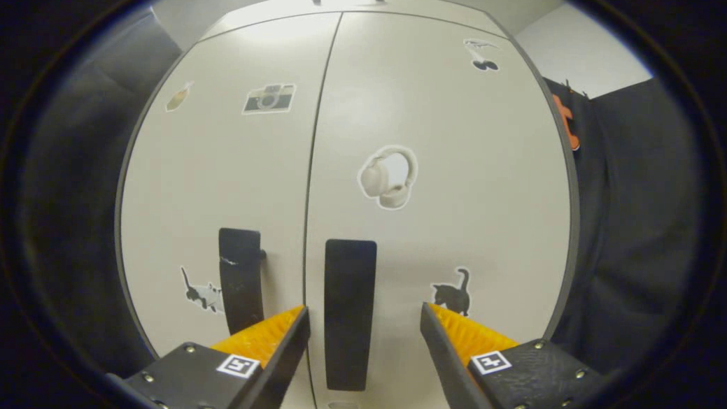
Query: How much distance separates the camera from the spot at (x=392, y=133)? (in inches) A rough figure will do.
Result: 7 inches, roughly.
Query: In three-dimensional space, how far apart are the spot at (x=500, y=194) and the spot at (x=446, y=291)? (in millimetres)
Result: Best guess: 104 millimetres.
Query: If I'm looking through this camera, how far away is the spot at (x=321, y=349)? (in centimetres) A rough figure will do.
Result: Its depth is about 15 centimetres.
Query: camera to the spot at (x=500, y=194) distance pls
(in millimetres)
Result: The depth is 169 millimetres.
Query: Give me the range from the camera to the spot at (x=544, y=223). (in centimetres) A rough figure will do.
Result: The camera is 17 centimetres from the spot at (x=544, y=223).
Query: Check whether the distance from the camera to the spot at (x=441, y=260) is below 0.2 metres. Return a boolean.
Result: True
